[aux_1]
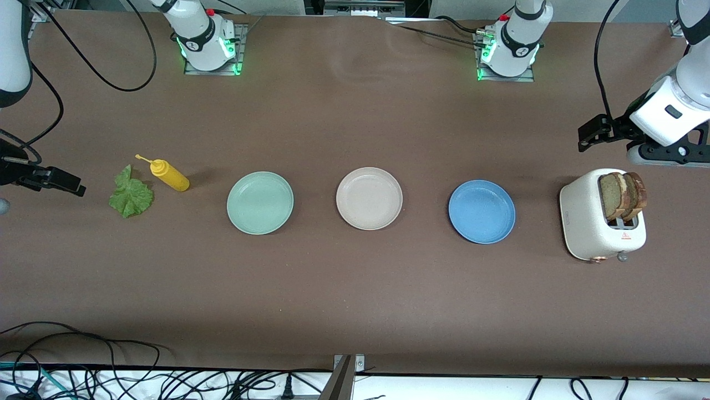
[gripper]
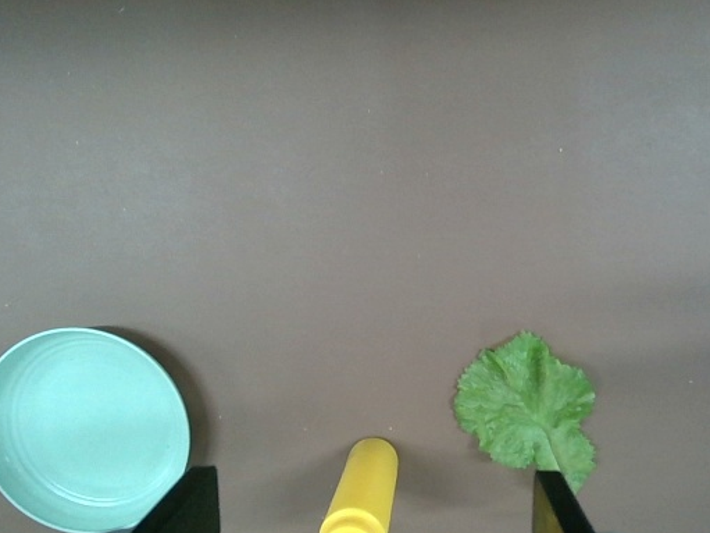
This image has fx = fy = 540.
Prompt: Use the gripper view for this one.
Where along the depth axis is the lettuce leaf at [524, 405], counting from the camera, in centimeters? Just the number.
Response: 49.0

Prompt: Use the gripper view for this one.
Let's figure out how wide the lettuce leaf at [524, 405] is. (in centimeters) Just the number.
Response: 14.6

